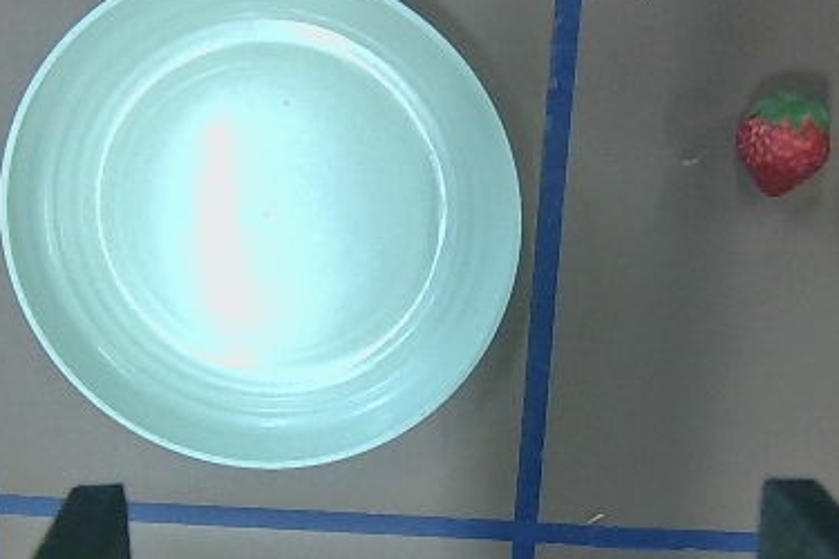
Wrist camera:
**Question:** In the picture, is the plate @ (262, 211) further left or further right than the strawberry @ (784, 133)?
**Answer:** Left.

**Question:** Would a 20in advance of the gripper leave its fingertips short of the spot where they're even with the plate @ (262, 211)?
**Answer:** No.

